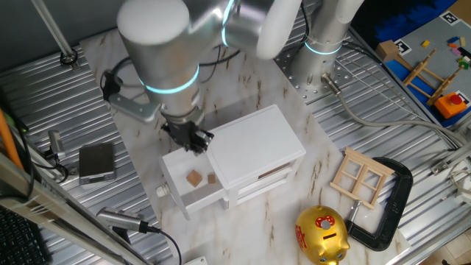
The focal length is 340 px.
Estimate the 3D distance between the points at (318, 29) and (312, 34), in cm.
3.3
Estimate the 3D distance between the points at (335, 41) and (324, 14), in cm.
10.7
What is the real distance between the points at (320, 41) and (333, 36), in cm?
4.1
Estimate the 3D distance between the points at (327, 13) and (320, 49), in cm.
13.7
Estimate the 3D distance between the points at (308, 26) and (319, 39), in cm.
5.5
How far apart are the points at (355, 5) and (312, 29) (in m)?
0.146
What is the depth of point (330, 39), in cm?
102.3
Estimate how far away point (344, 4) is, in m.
0.884
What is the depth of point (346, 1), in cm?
87.6
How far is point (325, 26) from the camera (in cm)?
98.7
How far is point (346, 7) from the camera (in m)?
0.899
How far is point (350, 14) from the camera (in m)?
0.947
